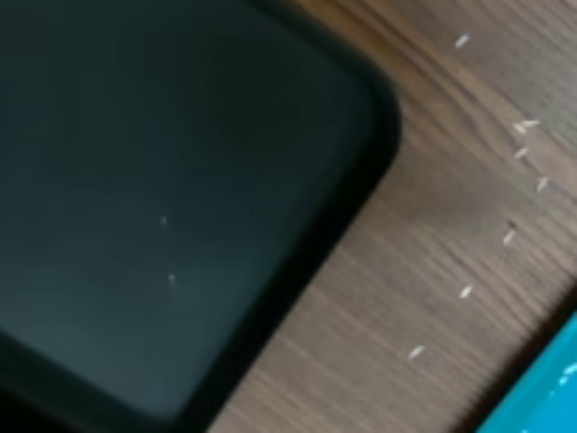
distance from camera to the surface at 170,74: 33.1cm
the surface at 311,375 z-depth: 35.0cm
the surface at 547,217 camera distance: 32.6cm
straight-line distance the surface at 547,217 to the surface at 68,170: 16.9cm
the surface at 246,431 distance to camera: 35.8cm
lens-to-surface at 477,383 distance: 34.2cm
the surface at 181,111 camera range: 33.3cm
